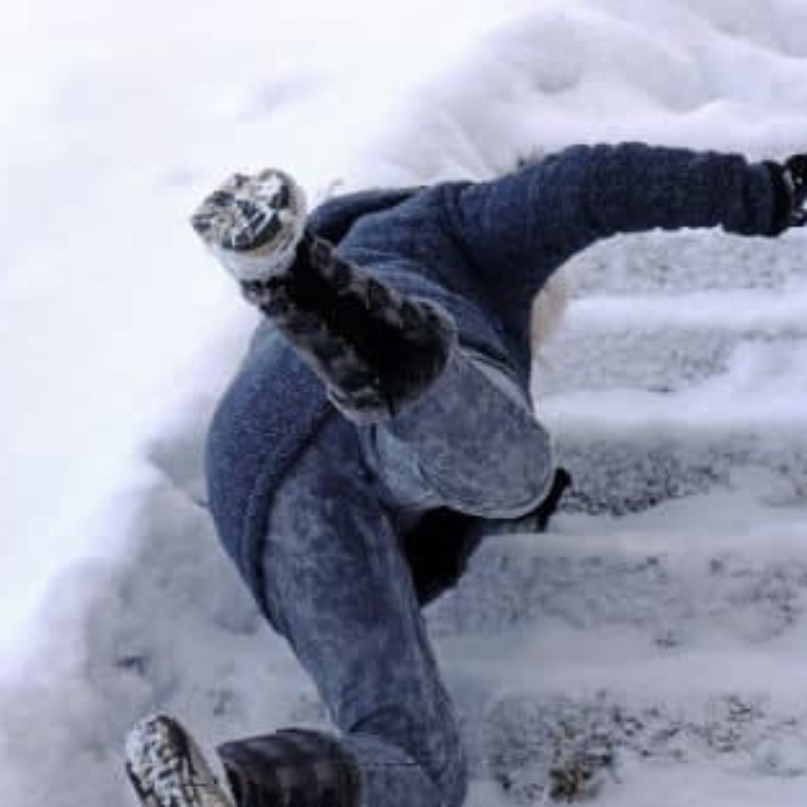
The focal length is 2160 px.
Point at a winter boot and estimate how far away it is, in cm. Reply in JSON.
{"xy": [326, 300], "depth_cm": 253.6}
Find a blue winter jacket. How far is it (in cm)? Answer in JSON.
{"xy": [467, 284], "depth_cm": 303.2}
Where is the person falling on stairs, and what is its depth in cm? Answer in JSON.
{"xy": [390, 465], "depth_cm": 281.5}
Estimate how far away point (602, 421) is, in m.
3.363
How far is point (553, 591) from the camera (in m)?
3.204
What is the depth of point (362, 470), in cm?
287.2
